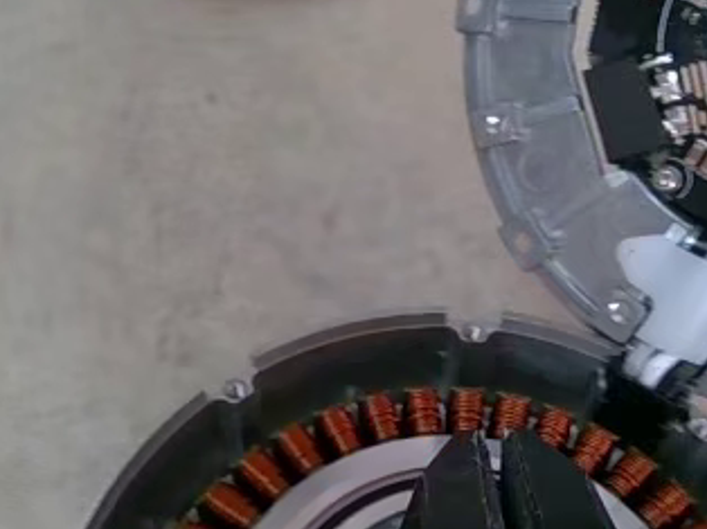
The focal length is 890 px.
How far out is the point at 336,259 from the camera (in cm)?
16.3

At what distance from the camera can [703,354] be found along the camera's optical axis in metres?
0.105

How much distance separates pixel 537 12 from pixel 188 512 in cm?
7.7

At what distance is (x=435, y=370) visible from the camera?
0.389 ft

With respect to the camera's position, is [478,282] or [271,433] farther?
[478,282]

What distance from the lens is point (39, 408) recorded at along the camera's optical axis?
5.57 inches

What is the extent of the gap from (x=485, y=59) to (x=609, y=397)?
0.048m

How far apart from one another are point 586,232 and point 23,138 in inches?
4.86

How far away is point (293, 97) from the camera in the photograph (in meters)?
0.197

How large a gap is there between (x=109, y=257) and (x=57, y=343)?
2.0 cm

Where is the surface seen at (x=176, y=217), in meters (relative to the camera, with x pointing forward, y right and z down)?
(0.171, -0.033, -0.009)

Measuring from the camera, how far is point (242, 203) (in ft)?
0.568

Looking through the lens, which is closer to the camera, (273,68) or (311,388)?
(311,388)

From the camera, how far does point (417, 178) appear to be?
0.178 meters

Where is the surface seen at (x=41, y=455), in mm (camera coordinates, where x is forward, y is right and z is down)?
(136, -47, 29)

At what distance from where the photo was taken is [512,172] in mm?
120

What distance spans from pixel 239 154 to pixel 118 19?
6.0 cm

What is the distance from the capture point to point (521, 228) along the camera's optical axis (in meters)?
0.118

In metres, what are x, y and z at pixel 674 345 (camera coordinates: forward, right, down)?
(0.107, 0.039, 0.010)

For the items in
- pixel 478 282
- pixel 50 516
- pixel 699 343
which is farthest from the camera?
pixel 478 282

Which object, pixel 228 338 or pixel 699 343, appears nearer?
pixel 699 343

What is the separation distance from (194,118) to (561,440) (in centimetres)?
11.3

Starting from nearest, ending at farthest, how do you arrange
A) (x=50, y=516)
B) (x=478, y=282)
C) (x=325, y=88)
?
(x=50, y=516)
(x=478, y=282)
(x=325, y=88)
